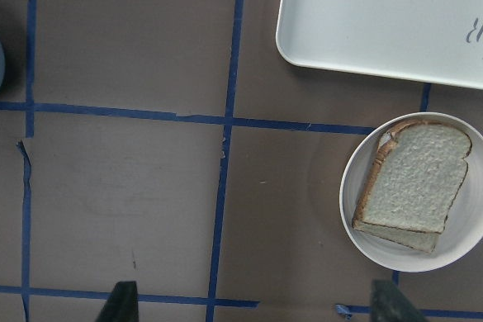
<question>how far should the hand go to the side and up or down to be in front of the bread seen at (418, 172)</question>
<answer>21.3 cm right / 0.3 cm up.</answer>
<question>Is 67 cm more than the distance from the fingertips to the plate seen at (461, 234)? Yes or no?</question>
<answer>Yes.</answer>
<question>What is the forward (approach-axis) distance from the jaw tips to the bread seen at (418, 172)?</question>
<answer>28.5 cm.</answer>
